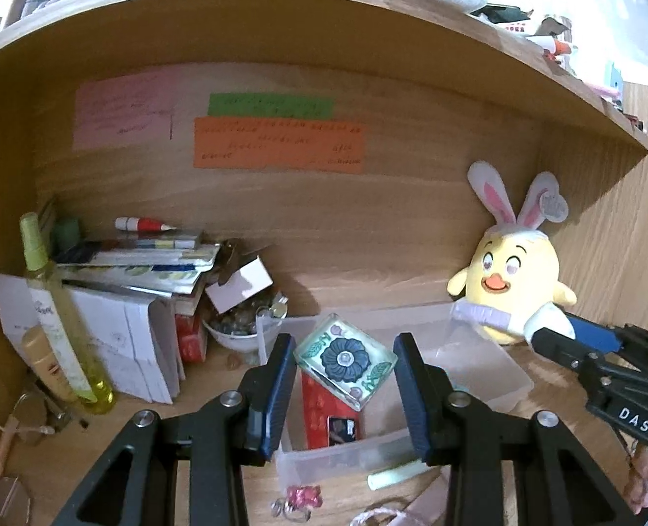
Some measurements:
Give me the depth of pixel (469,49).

Approx. 148 mm.

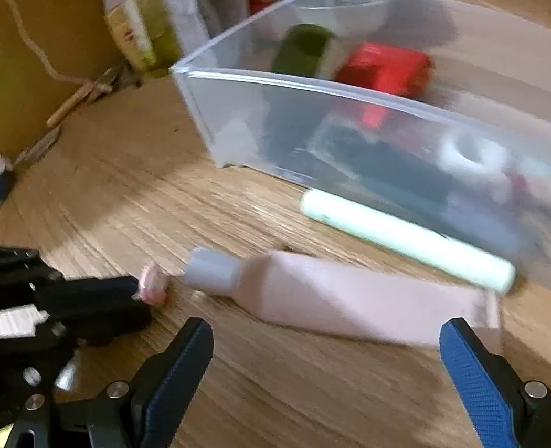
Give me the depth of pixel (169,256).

Approx. 182 mm.

